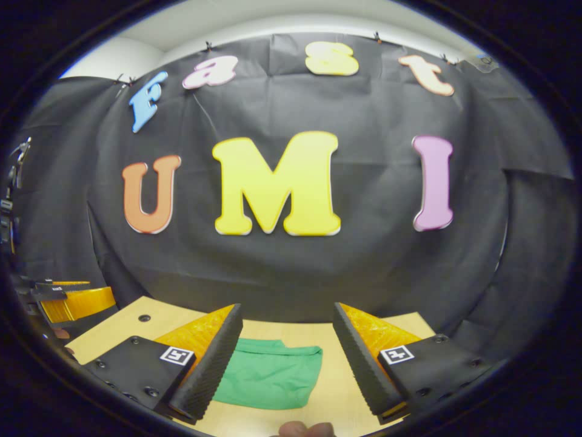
> Could you check which is nearer to the camera, the spot at column 272, row 312 or the spot at column 414, row 225?
the spot at column 414, row 225
> Report the depth value at the spot at column 150, row 321. (in cm) Roughly is fine.
45 cm
> Please tell me the depth of the spot at column 167, row 119 as seen from the camera. (in cm) Roughly is fine.
51 cm
> Tell me if the spot at column 353, row 204 is nearer to the camera than 40 cm.
no
> How far apart, point to point, are the spot at column 226, row 172 and the spot at column 414, row 225? (in cm) Roughly is fine.
56 cm
> What is the depth value of the spot at column 226, row 172? (in cm) Roughly is fine.
51 cm
> Tell me the distance between the spot at column 371, row 133 and the spot at column 167, row 119. (in cm) Roughly is fine.
69 cm
